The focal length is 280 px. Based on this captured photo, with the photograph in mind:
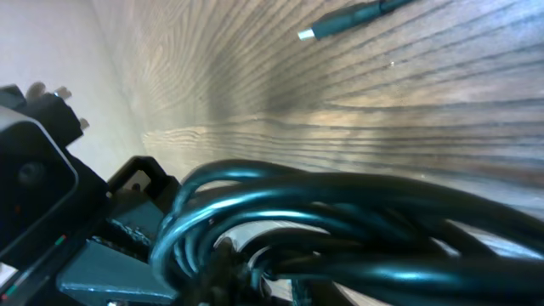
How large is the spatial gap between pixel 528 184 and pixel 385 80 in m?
0.069

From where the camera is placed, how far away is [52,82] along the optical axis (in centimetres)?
67.8

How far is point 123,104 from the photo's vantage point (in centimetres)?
77.6

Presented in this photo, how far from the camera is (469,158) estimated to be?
11.4 centimetres

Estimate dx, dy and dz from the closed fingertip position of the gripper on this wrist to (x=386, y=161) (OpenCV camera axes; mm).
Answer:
(63, -29, 53)

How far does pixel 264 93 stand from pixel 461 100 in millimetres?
137

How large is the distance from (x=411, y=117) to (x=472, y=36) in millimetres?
40

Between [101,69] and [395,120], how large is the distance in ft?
2.664

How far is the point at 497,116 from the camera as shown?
0.102 meters

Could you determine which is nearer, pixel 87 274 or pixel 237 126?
pixel 87 274

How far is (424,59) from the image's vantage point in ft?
0.381

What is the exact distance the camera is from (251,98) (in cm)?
23.6

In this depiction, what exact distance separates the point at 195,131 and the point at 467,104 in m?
0.324

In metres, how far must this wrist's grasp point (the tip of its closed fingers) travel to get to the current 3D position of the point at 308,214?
0.033

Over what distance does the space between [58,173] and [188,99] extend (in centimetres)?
26.3

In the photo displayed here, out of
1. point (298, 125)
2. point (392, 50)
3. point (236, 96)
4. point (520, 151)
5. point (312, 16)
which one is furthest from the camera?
point (236, 96)

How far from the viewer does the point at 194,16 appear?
0.274 m

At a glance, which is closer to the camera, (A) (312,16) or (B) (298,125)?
(A) (312,16)

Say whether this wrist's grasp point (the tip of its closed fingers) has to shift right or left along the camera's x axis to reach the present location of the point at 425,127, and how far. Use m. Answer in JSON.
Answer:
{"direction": "right", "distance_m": 0.071}

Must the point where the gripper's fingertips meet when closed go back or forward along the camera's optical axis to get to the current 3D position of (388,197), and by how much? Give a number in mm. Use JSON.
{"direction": "back", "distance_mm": 31}

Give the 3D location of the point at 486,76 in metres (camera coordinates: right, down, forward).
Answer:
(0.080, -0.028, 0.101)

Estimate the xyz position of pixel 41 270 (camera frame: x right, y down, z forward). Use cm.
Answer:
(-9.5, 4.9, 11.3)

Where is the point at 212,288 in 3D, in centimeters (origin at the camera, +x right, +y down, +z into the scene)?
(-1.3, 3.1, 6.2)

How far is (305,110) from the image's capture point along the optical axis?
186mm

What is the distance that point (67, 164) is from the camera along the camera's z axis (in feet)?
0.383

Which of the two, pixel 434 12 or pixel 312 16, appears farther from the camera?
pixel 312 16

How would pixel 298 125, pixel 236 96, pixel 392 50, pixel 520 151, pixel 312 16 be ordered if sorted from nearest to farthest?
pixel 520 151
pixel 392 50
pixel 312 16
pixel 298 125
pixel 236 96
